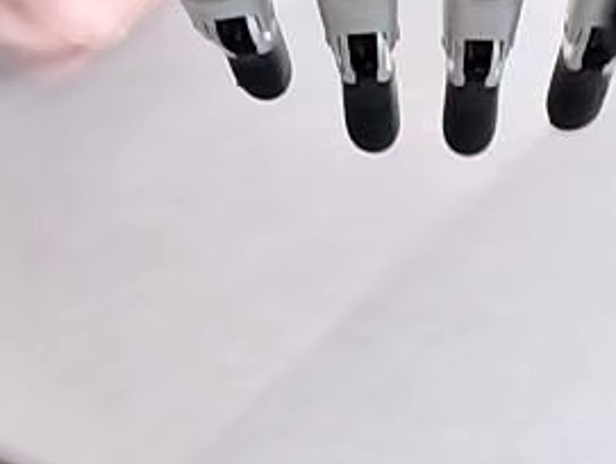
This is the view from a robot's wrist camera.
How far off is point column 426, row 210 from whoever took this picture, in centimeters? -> approximately 99.9 cm
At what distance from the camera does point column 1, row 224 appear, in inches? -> approximately 32.2 in
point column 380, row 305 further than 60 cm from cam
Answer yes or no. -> yes
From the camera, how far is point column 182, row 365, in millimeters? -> approximately 952 mm
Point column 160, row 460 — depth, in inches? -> approximately 39.0 in
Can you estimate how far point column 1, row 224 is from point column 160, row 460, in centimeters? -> approximately 37.9 cm
